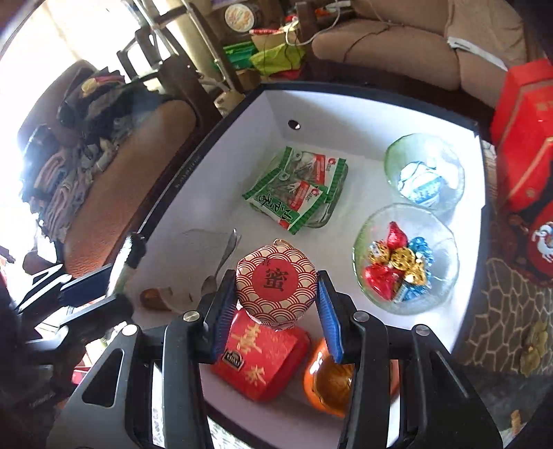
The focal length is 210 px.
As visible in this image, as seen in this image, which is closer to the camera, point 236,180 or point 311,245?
point 311,245

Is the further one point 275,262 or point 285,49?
point 285,49

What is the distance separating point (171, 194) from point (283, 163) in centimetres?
16.0

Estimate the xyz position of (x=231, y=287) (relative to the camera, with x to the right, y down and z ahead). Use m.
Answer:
(-0.022, 0.032, 0.101)

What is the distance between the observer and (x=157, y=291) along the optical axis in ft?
0.67

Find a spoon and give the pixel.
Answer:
(222, 262)

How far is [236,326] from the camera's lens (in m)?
0.17

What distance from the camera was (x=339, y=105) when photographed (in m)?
0.23

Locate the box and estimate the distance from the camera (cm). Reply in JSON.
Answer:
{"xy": [345, 106], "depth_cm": 22.3}

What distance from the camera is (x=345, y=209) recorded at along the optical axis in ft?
0.83

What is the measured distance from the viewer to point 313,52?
0.71 metres

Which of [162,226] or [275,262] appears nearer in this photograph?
[275,262]

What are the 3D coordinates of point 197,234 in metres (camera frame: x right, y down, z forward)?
(-0.096, 0.015, 0.252)

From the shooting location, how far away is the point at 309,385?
13.5 cm

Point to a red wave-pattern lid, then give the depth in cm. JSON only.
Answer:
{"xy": [276, 284], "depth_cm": 10.5}

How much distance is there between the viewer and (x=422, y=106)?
16.2 centimetres

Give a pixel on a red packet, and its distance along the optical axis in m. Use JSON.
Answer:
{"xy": [262, 356], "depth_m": 0.152}

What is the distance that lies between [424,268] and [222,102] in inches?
39.86

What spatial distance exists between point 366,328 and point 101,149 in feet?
2.95

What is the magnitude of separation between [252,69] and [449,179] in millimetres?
1373

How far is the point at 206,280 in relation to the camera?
25.4cm
